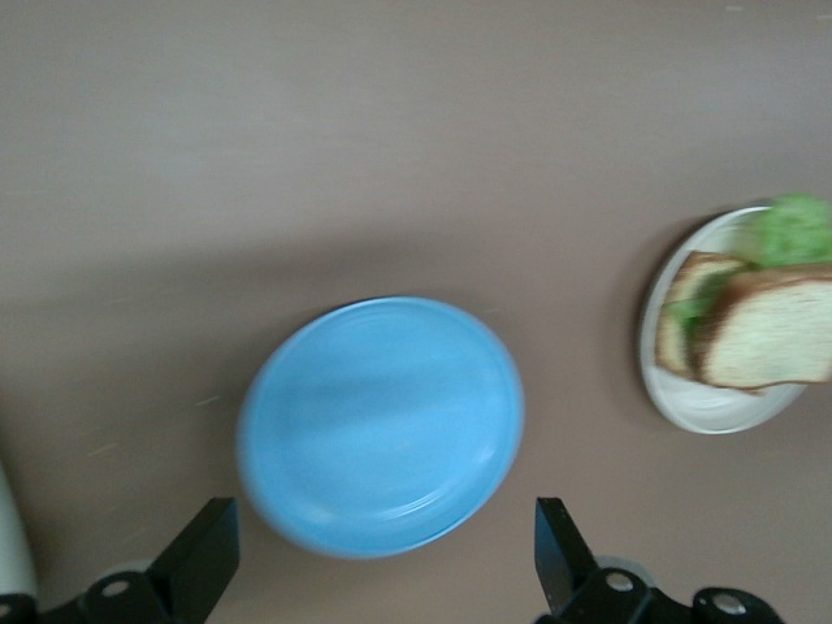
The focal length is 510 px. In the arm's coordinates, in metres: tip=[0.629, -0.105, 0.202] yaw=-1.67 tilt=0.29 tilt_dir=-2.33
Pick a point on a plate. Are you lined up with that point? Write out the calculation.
Plate: at (380, 432)
Where the gripper would land: (338, 337)
Gap right in the image ≈ 0.026 m
Gap up in the image ≈ -0.079 m
Image right, in the arm's axes = (cos(yaw), sin(yaw)) = (cos(-1.67), sin(-1.67)) = (-0.099, -0.995)
Image up, in the arm's axes = (-sin(yaw), cos(yaw)) = (0.995, -0.099)
Move = gap right × image right + gap up × image up = 0.026 × (-0.099, -0.995) + (-0.079) × (0.995, -0.099) = (-0.081, -0.018) m
Goal = tip + move = (0.629, -0.105) + (-0.081, -0.018) = (0.548, -0.123) m
Length of the move = √((-0.081)² + (-0.018)²) = 0.083 m
Lined up (within 0.02 m)? 0.083 ≥ 0.02, so no
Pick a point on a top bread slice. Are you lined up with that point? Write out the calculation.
Top bread slice: at (763, 337)
Where the gripper would land: (338, 337)
Gap right in the image ≈ 0.333 m
Gap up in the image ≈ -0.022 m
Image right, in the arm's axes = (cos(yaw), sin(yaw)) = (cos(-1.67), sin(-1.67)) = (-0.099, -0.995)
Image up, in the arm's axes = (-sin(yaw), cos(yaw)) = (0.995, -0.099)
Move = gap right × image right + gap up × image up = 0.333 × (-0.099, -0.995) + (-0.022) × (0.995, -0.099) = (-0.055, -0.329) m
Goal = tip + move = (0.629, -0.105) + (-0.055, -0.329) = (0.574, -0.434) m
Length of the move = √((-0.055)² + (-0.329)²) = 0.334 m
Lined up (within 0.02 m)? 0.334 ≥ 0.02, so no
